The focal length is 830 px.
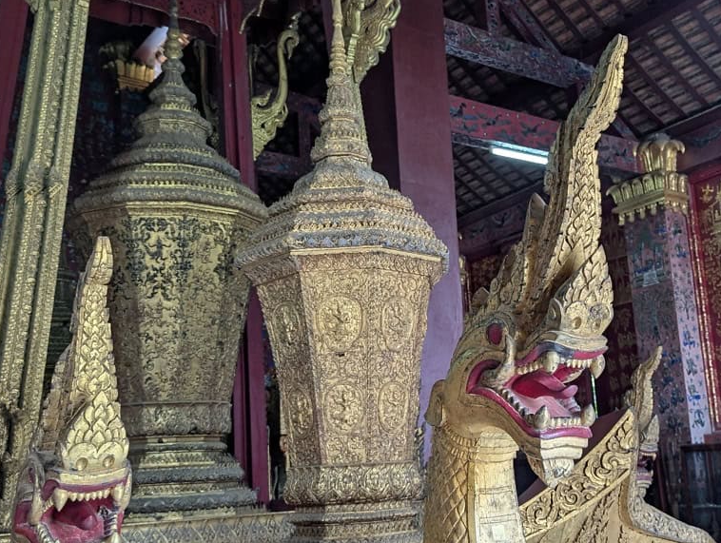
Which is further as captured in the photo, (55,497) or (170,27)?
(170,27)

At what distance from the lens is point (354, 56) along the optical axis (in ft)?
10.0

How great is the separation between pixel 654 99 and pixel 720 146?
700 mm

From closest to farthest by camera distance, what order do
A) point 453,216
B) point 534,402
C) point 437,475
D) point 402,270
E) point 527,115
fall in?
point 534,402 < point 437,475 < point 402,270 < point 453,216 < point 527,115

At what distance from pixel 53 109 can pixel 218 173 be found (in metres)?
0.69

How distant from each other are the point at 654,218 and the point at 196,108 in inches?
183

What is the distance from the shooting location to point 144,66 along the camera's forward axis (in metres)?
4.59

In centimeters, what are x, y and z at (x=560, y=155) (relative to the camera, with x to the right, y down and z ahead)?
(29, -17, 120)

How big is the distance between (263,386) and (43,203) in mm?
1171

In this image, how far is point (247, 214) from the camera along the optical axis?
119 inches

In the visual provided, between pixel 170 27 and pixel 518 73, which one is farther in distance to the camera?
pixel 518 73

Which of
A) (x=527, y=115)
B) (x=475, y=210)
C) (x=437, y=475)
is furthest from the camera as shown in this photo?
(x=475, y=210)

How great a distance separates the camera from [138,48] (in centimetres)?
457

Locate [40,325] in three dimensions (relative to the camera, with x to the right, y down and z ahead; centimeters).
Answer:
(-84, 15, 229)

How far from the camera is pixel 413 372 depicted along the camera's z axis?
2362 millimetres

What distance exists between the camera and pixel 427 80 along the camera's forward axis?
450 centimetres

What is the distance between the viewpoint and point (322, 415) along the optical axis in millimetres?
2266

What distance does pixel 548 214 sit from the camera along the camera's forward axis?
120 centimetres

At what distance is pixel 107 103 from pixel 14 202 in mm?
2326

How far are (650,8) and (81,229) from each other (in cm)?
489

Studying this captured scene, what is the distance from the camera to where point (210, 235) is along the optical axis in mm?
2972

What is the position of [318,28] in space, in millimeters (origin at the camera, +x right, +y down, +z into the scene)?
(-306, -1824, 6342)

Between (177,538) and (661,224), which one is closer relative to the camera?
(177,538)
